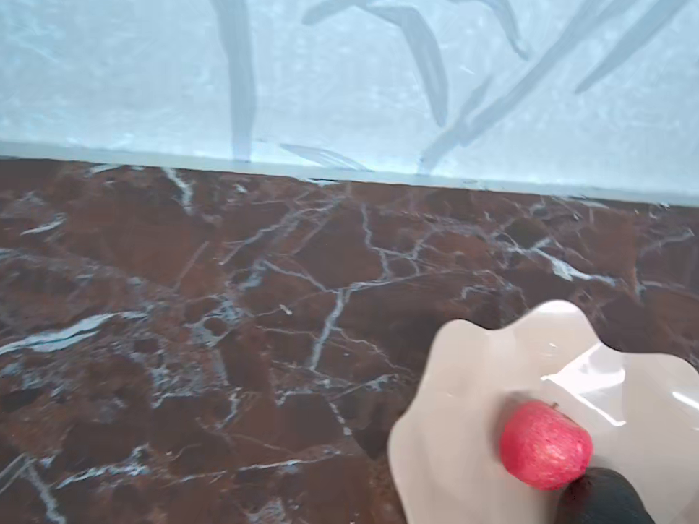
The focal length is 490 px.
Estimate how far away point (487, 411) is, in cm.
36.9
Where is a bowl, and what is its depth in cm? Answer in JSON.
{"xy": [475, 516], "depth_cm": 33.4}
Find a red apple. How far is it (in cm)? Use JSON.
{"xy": [543, 447], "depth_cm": 31.9}
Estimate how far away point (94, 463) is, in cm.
32.8
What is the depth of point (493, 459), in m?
0.359
